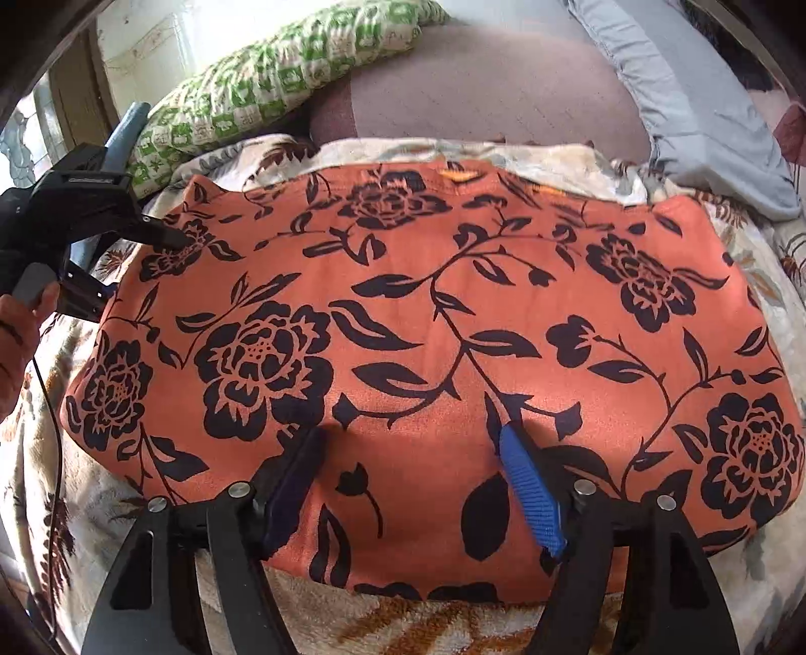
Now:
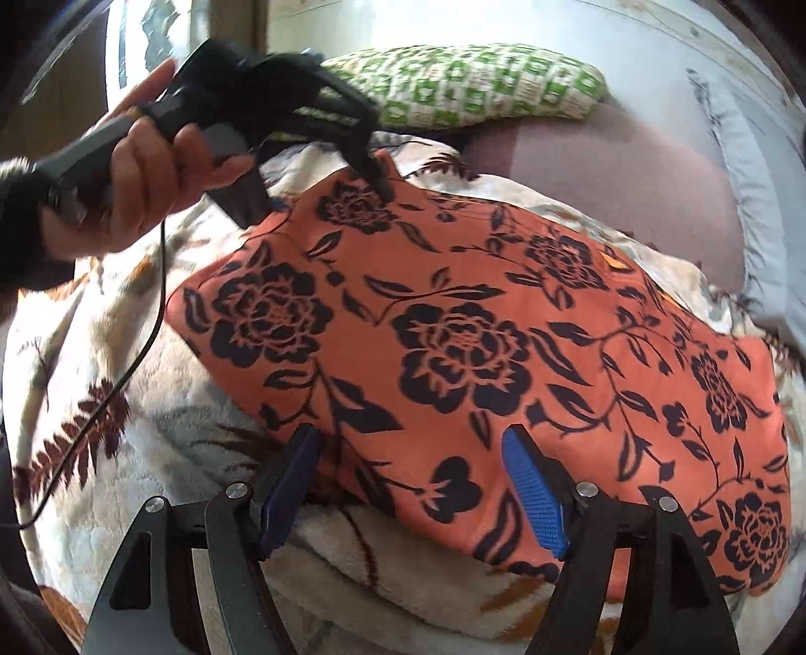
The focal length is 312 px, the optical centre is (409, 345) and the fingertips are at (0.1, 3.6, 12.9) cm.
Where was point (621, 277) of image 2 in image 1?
[471, 188]
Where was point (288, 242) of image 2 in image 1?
[119, 320]
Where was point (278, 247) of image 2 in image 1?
[112, 331]
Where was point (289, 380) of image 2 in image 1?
[127, 450]
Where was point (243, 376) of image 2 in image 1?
[106, 457]
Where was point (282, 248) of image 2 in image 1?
[115, 330]
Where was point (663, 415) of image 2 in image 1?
[548, 343]
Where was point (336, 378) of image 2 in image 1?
[153, 436]
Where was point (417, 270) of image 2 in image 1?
[221, 289]
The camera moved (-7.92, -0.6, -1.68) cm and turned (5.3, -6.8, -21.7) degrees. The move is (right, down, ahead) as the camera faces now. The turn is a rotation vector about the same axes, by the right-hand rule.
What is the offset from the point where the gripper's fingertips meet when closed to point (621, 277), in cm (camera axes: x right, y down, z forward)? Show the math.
Match in image 1: (471, 188)
Lens distortion: too large to triangulate
Estimated depth ≈ 21.0 cm
Right of the camera ≈ 17.6 cm
Down from the camera ≈ -5.6 cm
From the fingertips = (right, down, depth) − fingertips = (17.6, -5.6, 21.0) − (0.1, 3.6, 12.9) = (17.5, -9.2, 8.1) cm
Between the fingers? no
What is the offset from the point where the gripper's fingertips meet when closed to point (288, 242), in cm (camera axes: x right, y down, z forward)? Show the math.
Match in image 1: (119, 320)
Lens distortion: too large to triangulate
Estimated depth ≈ 17.7 cm
Right of the camera ≈ -7.5 cm
Down from the camera ≈ -6.5 cm
From the fingertips = (right, down, depth) − fingertips = (-7.5, -6.5, 17.7) − (0.1, 3.6, 12.9) = (-7.6, -10.1, 4.8) cm
Between the fingers? no
